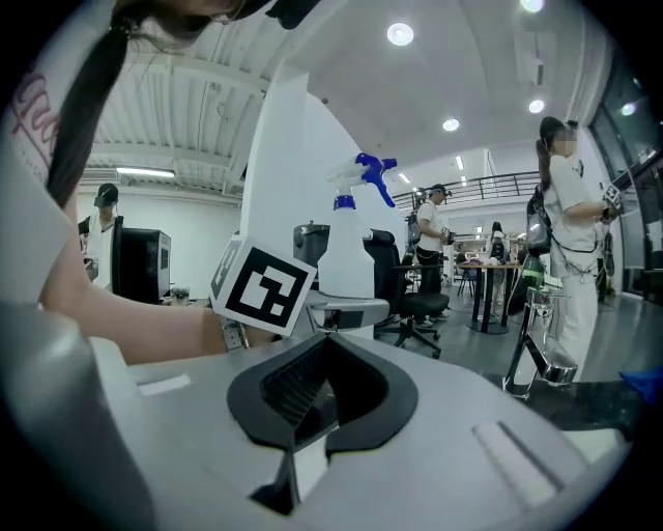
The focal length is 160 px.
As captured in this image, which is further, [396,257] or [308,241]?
[396,257]

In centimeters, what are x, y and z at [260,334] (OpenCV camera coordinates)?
(-7.4, 7.4, 14.6)

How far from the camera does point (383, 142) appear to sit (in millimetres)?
4784

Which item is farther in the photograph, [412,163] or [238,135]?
[412,163]

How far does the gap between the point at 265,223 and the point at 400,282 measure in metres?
0.96

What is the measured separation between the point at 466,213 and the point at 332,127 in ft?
14.90

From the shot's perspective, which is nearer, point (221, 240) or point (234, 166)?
point (234, 166)

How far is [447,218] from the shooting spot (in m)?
4.35

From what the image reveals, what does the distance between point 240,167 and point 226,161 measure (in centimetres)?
36.4

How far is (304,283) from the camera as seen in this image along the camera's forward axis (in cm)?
13.7

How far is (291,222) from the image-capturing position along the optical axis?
764 millimetres

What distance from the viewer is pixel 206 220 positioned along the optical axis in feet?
10.31

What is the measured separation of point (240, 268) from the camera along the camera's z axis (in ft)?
0.37

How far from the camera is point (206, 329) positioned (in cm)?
12.1

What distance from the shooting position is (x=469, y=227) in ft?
12.83

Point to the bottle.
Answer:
(346, 260)

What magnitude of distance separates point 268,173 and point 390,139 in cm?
604.2

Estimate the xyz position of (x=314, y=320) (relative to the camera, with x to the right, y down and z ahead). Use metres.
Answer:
(-0.017, 0.057, 0.149)
